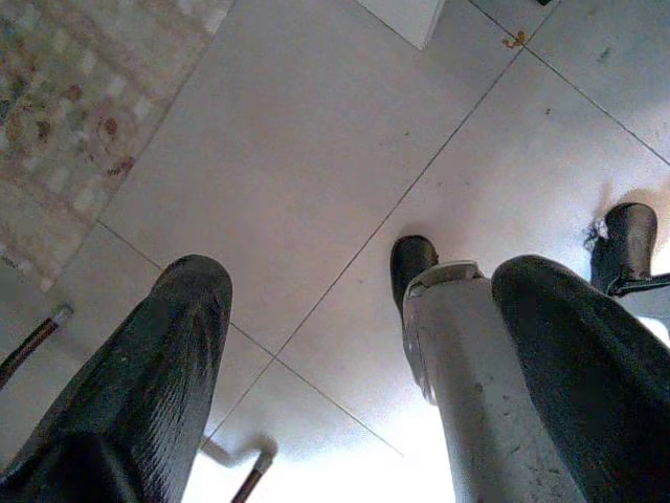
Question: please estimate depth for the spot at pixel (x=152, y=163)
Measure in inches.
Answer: 25.2 inches.

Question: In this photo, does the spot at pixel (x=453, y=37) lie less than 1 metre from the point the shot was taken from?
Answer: Yes.

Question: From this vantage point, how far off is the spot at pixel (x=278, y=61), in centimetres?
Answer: 59.1 centimetres.

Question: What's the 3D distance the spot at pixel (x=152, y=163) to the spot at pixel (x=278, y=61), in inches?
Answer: 9.5 inches.

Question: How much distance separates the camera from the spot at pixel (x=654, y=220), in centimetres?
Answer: 57.9 centimetres.

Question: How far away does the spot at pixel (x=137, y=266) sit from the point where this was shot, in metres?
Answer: 0.669 metres.

